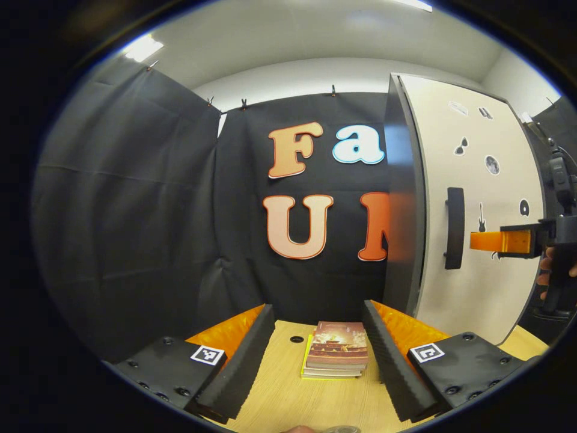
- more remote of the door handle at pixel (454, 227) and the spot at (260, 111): The spot at (260, 111)
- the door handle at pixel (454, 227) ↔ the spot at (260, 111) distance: 107 centimetres
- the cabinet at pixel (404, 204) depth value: 38 centimetres
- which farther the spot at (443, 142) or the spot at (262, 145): The spot at (262, 145)
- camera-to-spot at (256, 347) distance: 9 centimetres
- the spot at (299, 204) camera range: 80 centimetres
